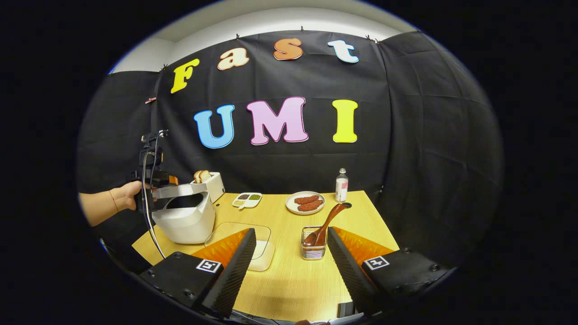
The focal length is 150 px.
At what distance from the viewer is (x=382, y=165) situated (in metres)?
0.891

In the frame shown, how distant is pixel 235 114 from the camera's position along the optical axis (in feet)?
2.724

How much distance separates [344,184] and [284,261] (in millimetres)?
473

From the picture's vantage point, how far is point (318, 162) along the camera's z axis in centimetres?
90.2

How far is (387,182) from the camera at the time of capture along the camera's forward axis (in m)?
0.895

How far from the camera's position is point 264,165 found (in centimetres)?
93.2

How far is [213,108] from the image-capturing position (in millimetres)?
812

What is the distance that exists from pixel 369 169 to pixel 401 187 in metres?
0.287

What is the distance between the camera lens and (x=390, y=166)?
86.3 centimetres

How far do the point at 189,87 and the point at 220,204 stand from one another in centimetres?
98.3

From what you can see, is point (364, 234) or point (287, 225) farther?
point (287, 225)

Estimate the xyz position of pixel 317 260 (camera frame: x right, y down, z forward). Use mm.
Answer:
(87, 342, 362)

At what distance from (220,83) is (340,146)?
942 mm

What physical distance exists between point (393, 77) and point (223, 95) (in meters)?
1.209

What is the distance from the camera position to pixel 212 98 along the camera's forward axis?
0.786 meters

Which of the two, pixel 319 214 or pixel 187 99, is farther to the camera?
pixel 187 99

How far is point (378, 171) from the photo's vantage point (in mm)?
907

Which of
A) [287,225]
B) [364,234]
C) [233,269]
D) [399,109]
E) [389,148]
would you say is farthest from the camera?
[389,148]

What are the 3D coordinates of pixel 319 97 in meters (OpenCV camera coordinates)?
(0.176, -0.468, 0.777)

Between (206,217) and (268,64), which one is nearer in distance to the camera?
(206,217)

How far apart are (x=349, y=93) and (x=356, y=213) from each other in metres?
0.787

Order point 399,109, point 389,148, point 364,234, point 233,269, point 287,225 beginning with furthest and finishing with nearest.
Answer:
point 389,148 > point 399,109 > point 287,225 > point 364,234 > point 233,269

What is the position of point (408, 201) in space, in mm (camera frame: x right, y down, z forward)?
(797, 277, 693)
